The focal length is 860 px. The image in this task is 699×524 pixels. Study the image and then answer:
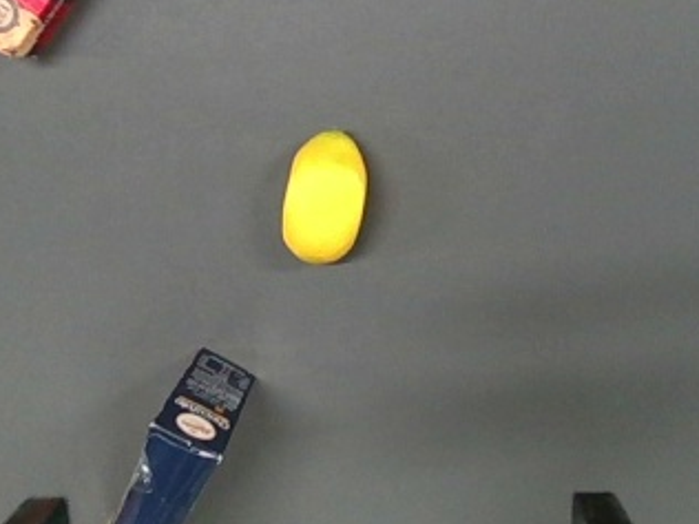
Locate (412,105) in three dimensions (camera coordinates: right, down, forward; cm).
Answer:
(4.1, -10.1, 54.8)

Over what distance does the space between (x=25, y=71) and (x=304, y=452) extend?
318 millimetres

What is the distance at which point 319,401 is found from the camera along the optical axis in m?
0.605

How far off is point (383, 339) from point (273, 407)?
0.093 metres

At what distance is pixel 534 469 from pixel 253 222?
26.4 cm

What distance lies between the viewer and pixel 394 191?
0.563 m

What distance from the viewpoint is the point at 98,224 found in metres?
0.579

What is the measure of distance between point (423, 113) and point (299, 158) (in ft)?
0.285

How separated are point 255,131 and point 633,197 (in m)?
0.252

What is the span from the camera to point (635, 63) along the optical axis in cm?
53.6

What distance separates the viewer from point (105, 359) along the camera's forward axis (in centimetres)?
60.4

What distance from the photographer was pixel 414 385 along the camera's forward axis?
23.57 inches

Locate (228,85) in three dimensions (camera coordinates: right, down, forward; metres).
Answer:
(-0.077, -0.114, 0.550)

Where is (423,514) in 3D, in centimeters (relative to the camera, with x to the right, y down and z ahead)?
(5.4, 18.1, 62.4)

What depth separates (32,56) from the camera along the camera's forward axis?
549 millimetres

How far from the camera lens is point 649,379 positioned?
1.933ft

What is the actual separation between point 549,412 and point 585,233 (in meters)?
0.129

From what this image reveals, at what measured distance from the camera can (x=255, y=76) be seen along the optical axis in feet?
1.797
